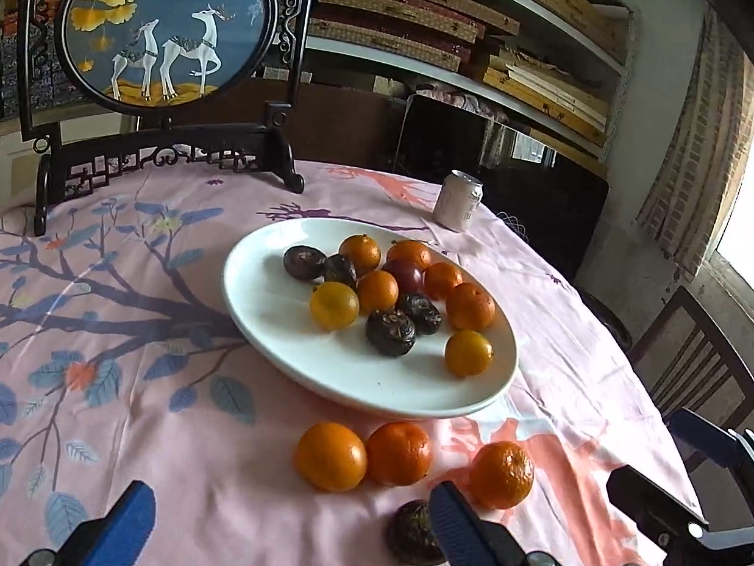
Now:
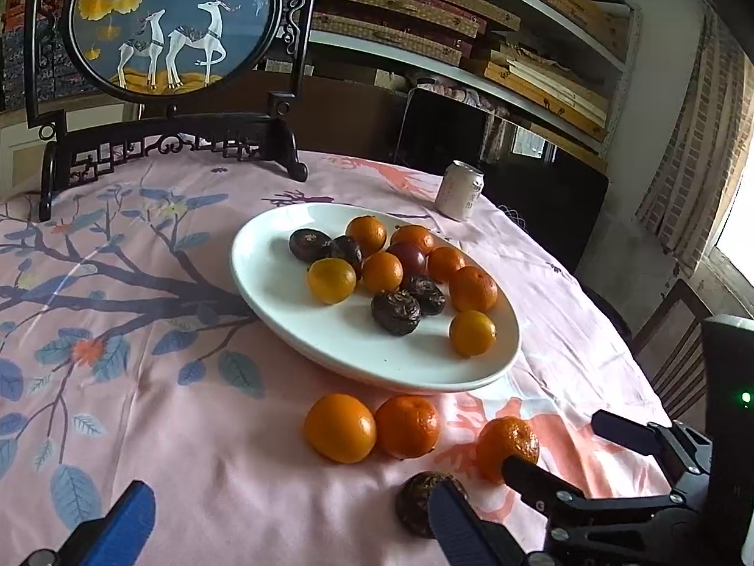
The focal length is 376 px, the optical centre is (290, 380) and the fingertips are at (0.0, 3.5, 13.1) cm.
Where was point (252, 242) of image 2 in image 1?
[245, 260]
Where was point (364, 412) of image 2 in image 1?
[355, 441]
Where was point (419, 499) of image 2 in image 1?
[409, 529]
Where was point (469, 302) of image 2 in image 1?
[465, 321]
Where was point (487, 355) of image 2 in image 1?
[484, 375]
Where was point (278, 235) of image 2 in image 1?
[272, 252]
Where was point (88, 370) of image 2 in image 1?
[81, 395]
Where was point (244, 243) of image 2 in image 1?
[237, 262]
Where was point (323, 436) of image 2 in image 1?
[313, 465]
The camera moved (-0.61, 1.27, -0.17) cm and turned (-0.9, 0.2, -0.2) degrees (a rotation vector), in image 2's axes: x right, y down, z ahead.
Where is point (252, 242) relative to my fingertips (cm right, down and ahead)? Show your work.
Match in image 1: (245, 260)
Lens distortion: too large to triangulate
Depth ~ 30.3 cm
Right of the camera ~ -3.2 cm
Down from the camera ~ -11.7 cm
Offset = (right, down, depth) - fingertips = (-3.2, -11.7, 30.3) - (0.0, 3.5, 13.1) = (-3.2, -15.2, 17.2) cm
Is that point where the fingertips would close? no
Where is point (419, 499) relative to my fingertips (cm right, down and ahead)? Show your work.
Match in image 1: (409, 529)
Lens distortion: too large to triangulate
Depth ~ 17.9 cm
Right of the camera ~ 6.7 cm
Down from the camera ~ 6.1 cm
Offset = (right, down, depth) - fingertips = (6.7, 6.1, 17.9) - (0.0, 3.5, 13.1) = (6.7, 2.6, 4.8) cm
Is that point where the fingertips would close? no
